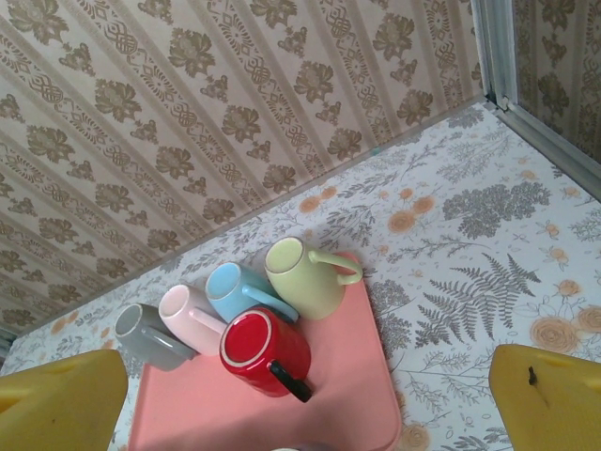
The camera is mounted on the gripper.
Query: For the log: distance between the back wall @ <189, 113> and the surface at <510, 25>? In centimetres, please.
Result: Somewhere around 51.7 centimetres.
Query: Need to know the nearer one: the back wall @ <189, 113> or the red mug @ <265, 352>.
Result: That's the red mug.
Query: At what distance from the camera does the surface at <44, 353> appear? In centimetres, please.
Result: Depth: 75.0 centimetres.
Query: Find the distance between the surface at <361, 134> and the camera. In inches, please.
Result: About 26.8 inches.
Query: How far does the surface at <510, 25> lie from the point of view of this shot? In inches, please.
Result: 21.6 inches, roughly.
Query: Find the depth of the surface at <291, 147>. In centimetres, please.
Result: Around 67.5 centimetres.
